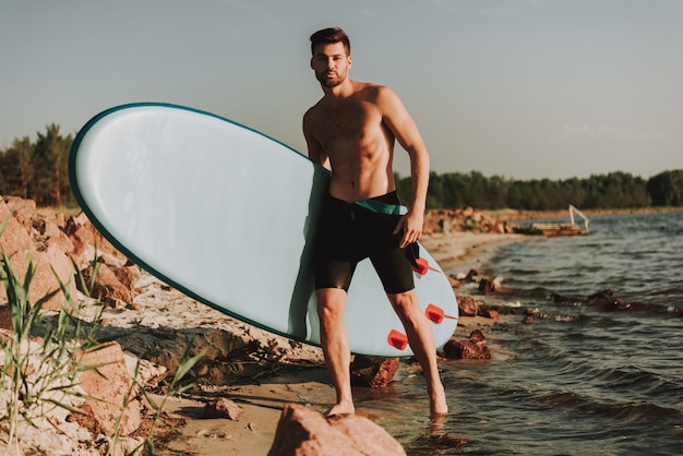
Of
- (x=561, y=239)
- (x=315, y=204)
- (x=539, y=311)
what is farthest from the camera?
(x=561, y=239)

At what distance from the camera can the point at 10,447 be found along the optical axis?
7.54ft

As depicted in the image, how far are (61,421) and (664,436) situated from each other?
2.79 m

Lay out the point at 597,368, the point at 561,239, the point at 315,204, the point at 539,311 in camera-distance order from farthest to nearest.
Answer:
the point at 561,239 > the point at 539,311 > the point at 597,368 > the point at 315,204

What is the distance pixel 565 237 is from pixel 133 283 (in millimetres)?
33720

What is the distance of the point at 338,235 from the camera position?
3.56 meters

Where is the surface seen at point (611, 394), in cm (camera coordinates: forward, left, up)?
(429, -169, -104)

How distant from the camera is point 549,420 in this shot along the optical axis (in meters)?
3.66

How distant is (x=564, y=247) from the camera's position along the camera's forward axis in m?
26.0

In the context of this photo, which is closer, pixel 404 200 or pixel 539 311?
pixel 539 311

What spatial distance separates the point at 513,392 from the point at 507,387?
102 mm

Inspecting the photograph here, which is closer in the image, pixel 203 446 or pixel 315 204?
pixel 203 446

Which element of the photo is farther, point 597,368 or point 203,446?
point 597,368

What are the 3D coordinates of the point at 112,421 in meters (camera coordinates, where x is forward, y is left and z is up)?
(2.88, 0.96, -0.81)

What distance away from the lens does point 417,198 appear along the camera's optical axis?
11.3 feet

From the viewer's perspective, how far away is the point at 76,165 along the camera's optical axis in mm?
3311

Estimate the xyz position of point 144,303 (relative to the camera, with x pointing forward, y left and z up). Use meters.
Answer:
(5.21, 1.50, -0.58)

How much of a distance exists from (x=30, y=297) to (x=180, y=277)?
1344 mm

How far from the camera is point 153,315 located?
15.8 ft

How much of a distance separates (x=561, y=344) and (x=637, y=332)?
113cm

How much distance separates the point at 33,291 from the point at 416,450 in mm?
2684

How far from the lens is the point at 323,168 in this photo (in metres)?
3.92

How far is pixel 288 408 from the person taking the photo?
2234 millimetres
